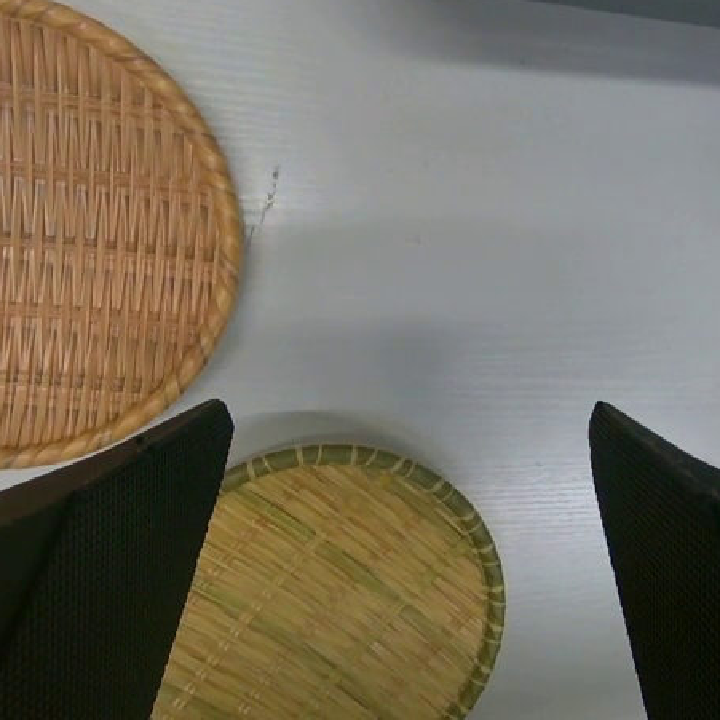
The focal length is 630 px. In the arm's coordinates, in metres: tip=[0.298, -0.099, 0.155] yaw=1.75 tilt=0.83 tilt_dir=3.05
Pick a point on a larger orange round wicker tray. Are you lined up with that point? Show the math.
Larger orange round wicker tray: at (82, 229)
Where the gripper would land, going straight down: (332, 350)
Offset right in the image: about -0.099 m
Offset up in the image: about 0.052 m
Image right, in the arm's axes = (cos(yaw), sin(yaw)) = (cos(1.75), sin(1.75)) = (-0.178, 0.984)
Image up, in the arm's axes = (-sin(yaw), cos(yaw)) = (-0.984, -0.178)
Move = offset right * image right + offset up * image up = -0.099 * (-0.178, 0.984) + 0.052 * (-0.984, -0.178) = (-0.034, -0.107) m
New position = tip + move = (0.298, -0.099) + (-0.034, -0.107) = (0.264, -0.206) m
Length of the move = sqrt((-0.034)^2 + (-0.107)^2) = 0.112 m
Lined up (within 0.02 m)? 0.112 >= 0.02, so no
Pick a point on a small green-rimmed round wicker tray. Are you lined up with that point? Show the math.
Small green-rimmed round wicker tray: at (347, 599)
Where the gripper would land, going straight down: (332, 350)
Offset right in the image: about 0.006 m
Offset up in the image: about -0.119 m
Image right, in the arm's axes = (cos(yaw), sin(yaw)) = (cos(1.75), sin(1.75)) = (-0.178, 0.984)
Image up, in the arm's axes = (-sin(yaw), cos(yaw)) = (-0.984, -0.178)
Move = offset right * image right + offset up * image up = 0.006 * (-0.178, 0.984) + (-0.119) * (-0.984, -0.178) = (0.116, 0.027) m
New position = tip + move = (0.298, -0.099) + (0.116, 0.027) = (0.414, -0.072) m
Length of the move = sqrt(0.116^2 + 0.027^2) = 0.119 m
Lined up (within 0.02 m)? 0.119 >= 0.02, so no
